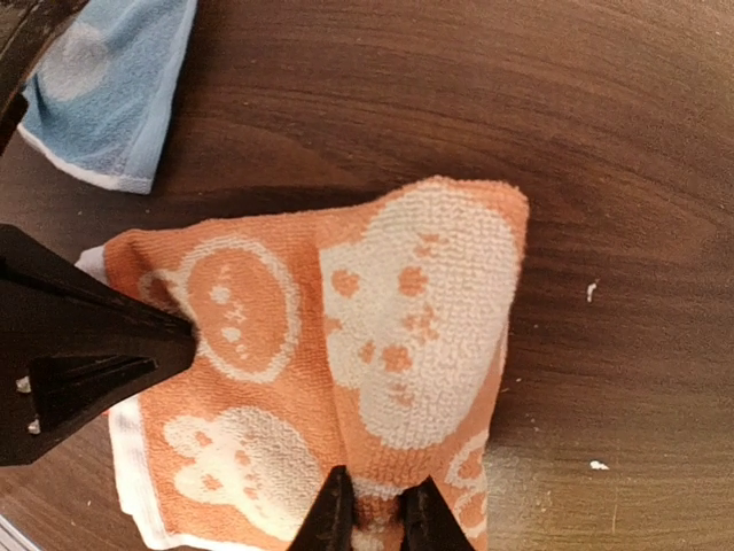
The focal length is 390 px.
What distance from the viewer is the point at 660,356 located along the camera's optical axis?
0.388 feet

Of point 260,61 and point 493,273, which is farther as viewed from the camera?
point 260,61

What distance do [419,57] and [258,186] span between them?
0.077 m

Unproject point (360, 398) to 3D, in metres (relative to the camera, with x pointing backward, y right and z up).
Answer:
(-0.085, -0.003, -0.028)

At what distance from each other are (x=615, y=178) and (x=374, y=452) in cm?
12.3

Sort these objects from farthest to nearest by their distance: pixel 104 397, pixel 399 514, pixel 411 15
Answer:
pixel 411 15, pixel 104 397, pixel 399 514

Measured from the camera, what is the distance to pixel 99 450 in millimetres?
146

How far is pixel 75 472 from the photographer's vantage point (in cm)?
14.9

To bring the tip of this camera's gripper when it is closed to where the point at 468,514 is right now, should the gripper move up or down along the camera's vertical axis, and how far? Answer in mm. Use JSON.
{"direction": "down", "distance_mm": 23}

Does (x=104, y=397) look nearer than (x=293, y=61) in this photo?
Yes

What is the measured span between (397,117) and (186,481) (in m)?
0.159

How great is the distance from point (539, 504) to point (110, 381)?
162 mm

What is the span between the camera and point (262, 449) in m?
0.121

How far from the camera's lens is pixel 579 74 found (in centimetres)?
12.3

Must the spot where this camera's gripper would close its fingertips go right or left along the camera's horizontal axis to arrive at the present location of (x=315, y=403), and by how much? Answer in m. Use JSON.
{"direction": "left", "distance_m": 0.020}

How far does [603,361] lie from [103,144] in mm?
225

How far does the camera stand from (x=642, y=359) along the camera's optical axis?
119 mm

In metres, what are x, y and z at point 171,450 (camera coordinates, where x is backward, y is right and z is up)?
(-0.125, -0.077, -0.068)

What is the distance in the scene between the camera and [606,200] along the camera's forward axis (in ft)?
0.400

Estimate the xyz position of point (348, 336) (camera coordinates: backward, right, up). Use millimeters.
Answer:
(-90, -6, -15)

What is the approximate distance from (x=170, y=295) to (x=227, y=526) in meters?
0.092

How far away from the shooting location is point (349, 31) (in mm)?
134

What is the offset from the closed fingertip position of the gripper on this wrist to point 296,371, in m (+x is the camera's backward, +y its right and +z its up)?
(-0.026, -0.026, 0.024)

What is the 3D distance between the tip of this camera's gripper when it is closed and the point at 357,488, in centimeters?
1.4

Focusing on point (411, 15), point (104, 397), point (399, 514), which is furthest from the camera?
point (411, 15)

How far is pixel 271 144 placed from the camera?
0.137m
